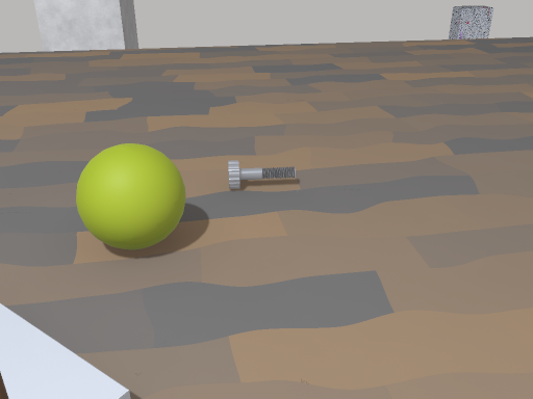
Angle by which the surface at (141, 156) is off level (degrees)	23
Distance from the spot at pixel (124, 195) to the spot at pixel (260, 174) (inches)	4.6
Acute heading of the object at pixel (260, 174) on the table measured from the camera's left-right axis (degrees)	5
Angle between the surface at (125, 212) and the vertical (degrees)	11
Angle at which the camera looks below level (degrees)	27
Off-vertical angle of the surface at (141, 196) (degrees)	25
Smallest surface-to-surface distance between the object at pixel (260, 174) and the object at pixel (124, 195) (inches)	2.0
